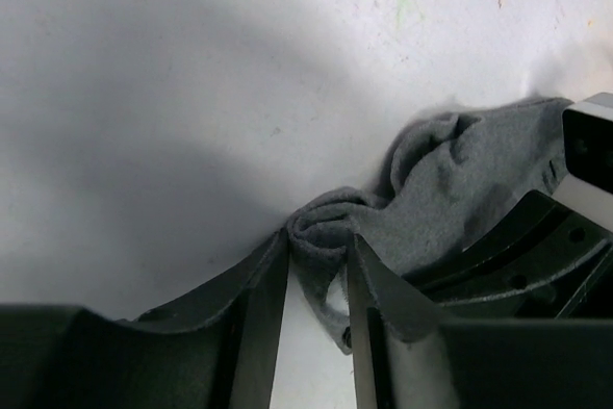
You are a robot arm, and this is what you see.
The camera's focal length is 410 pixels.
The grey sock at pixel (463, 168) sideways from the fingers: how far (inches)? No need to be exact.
3 in to the right
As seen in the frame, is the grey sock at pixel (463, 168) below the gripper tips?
no
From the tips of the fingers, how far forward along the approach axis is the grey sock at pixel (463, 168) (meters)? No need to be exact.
0.05 m
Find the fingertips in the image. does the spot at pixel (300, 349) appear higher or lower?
lower
